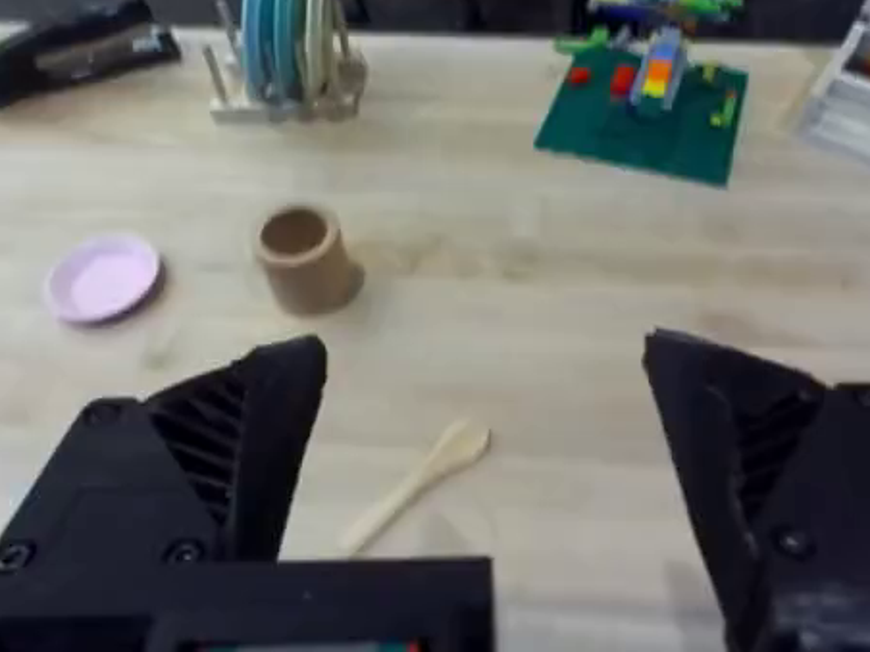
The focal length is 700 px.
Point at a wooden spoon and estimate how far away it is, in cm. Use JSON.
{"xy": [414, 483], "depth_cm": 41.3}
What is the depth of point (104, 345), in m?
0.480
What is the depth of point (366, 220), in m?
0.548
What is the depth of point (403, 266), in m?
0.520
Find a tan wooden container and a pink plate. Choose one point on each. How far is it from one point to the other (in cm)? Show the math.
Tan wooden container: pixel (303, 258), depth ≈ 45.0 cm
Pink plate: pixel (104, 277), depth ≈ 51.0 cm
Offset across the image ≈ 15.9 cm
Depth offset = 51.0 - 45.0 = 6.0 cm
Total distance = sqrt(offset across the image^2 + depth offset^2) = sqrt(15.9^2 + 6.0^2) = 17.0 cm
